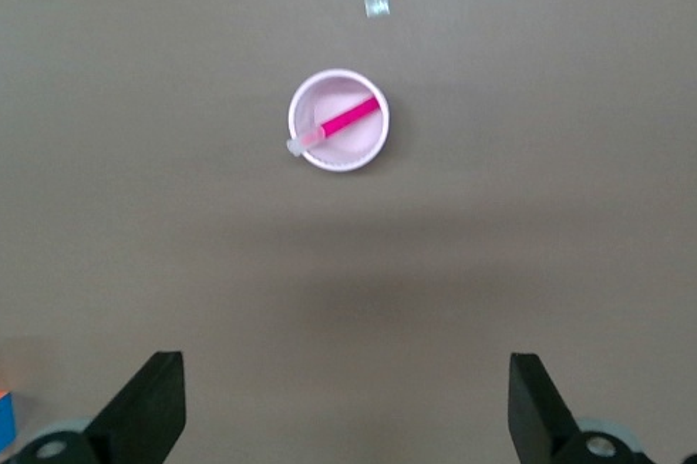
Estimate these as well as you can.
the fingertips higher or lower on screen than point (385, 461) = higher
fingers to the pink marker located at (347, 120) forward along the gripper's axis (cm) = 39
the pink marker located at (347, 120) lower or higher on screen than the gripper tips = higher
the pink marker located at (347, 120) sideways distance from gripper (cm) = left 3
